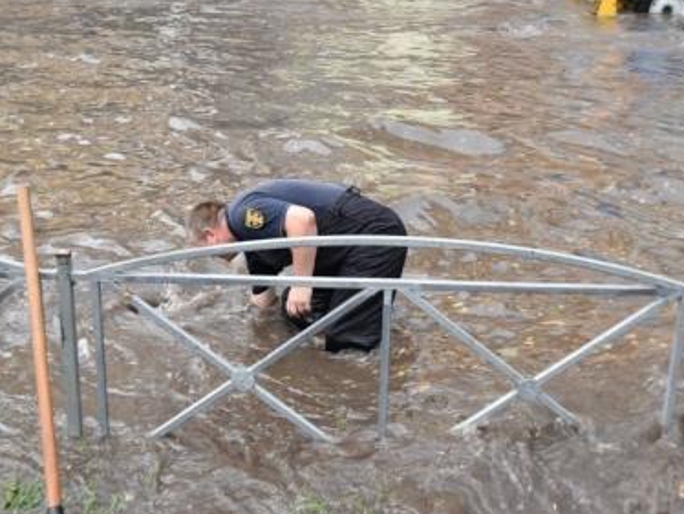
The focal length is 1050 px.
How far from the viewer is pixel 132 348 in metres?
5.12

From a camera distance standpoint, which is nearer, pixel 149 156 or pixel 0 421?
pixel 0 421

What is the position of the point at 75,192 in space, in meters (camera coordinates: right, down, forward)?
(-1.94, -0.47, 7.57)

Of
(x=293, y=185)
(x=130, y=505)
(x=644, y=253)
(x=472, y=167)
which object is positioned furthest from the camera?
(x=472, y=167)

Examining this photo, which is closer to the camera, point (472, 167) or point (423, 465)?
point (423, 465)

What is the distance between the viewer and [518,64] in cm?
1252

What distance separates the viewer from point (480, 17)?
16.5 meters

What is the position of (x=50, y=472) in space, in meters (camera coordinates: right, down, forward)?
(-0.93, 0.69, 3.29)

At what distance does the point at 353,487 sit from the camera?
3.91 metres

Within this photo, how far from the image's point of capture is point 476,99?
10673 mm

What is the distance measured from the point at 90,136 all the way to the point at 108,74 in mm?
2713

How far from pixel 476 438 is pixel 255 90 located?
7391mm

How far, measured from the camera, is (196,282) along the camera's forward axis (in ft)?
12.0

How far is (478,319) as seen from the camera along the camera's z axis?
18.3 ft

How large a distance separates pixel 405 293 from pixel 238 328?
1.91 meters

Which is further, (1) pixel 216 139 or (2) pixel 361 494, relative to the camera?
(1) pixel 216 139

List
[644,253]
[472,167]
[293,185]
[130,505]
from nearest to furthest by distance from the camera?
[130,505] < [293,185] < [644,253] < [472,167]

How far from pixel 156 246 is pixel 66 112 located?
3.72m

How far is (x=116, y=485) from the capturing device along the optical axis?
12.7 ft

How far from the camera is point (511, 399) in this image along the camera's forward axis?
3.99 metres

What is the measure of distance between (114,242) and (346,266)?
214 centimetres

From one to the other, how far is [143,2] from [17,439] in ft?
46.8

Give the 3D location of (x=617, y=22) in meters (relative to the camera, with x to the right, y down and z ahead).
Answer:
(4.13, -3.52, 16.02)
